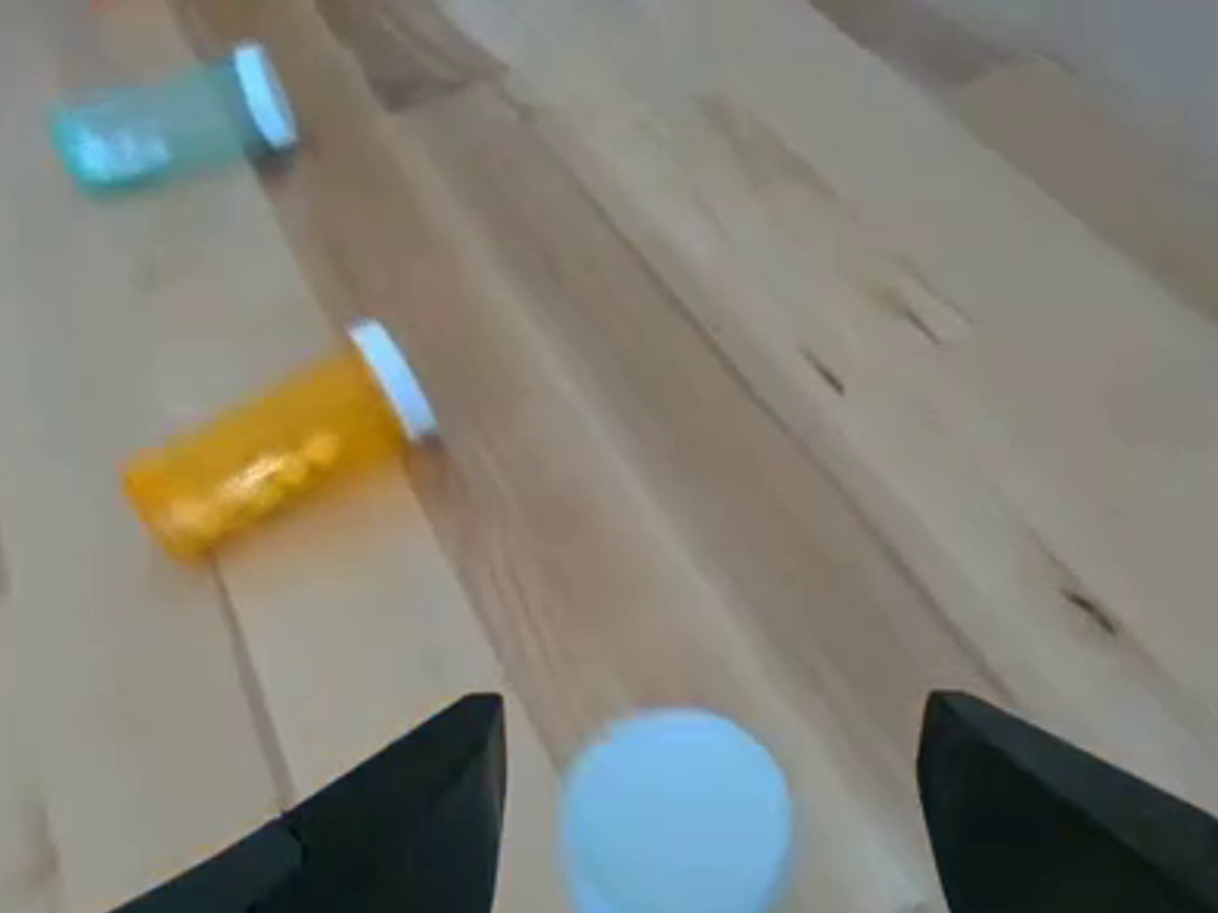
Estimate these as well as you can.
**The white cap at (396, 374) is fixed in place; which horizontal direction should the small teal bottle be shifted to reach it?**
right

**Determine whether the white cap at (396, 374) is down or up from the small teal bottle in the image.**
down

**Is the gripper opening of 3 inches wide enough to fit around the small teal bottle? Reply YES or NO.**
YES

